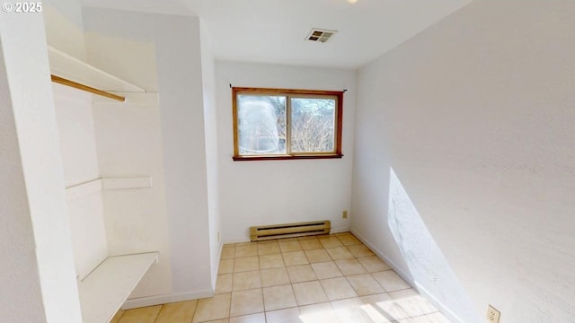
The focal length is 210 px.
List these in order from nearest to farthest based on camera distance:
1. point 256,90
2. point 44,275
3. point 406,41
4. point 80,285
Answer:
point 44,275, point 80,285, point 406,41, point 256,90

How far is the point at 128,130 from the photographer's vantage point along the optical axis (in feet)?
5.20

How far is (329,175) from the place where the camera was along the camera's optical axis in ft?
9.53

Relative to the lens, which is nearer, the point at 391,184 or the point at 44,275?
the point at 44,275

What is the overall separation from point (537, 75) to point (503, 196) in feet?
2.17

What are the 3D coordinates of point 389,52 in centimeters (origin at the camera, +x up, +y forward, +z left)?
(111, 219, -104)

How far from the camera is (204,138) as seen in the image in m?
1.69

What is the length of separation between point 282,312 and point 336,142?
6.66 feet

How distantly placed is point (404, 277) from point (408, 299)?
248mm

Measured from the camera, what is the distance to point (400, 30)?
1797 millimetres

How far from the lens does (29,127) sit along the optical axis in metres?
0.45

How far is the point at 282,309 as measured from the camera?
171cm

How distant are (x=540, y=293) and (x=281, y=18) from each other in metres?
2.29

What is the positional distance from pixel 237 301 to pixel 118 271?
2.97 ft

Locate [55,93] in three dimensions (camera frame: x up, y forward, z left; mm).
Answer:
(382, 1207, 1309)

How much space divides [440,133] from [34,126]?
2.08 metres

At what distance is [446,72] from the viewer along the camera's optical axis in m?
1.58

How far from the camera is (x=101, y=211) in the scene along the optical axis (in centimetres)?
159

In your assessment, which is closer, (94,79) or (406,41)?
(94,79)

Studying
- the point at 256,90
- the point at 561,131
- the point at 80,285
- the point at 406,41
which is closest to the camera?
the point at 561,131

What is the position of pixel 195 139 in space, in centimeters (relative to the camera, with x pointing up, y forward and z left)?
(17, 167, 72)

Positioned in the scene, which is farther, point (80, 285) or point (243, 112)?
point (243, 112)

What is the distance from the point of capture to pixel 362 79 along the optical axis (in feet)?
8.84
